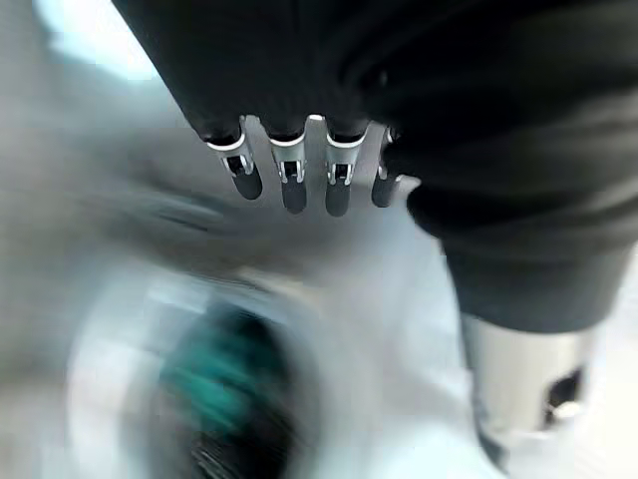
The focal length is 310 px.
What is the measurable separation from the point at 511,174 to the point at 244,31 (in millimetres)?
59

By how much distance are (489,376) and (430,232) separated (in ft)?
0.23

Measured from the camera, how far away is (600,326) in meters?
0.20

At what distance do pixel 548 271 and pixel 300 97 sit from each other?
7.2 cm

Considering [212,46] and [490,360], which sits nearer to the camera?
[212,46]

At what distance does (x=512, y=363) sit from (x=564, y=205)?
0.07m

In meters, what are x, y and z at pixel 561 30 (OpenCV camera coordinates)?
(0.031, -0.030, 0.041)

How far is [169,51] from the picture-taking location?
0.07 meters

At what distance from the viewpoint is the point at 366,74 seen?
66mm

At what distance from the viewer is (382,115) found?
7.0cm

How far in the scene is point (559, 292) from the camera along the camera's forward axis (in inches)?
2.41

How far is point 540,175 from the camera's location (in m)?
0.05

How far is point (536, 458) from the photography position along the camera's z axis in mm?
181

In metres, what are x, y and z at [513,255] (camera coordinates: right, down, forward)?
(0.035, 0.000, 0.058)

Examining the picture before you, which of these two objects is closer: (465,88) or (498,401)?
(465,88)

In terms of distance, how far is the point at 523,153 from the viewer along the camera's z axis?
0.05 metres

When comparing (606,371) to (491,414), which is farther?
(606,371)
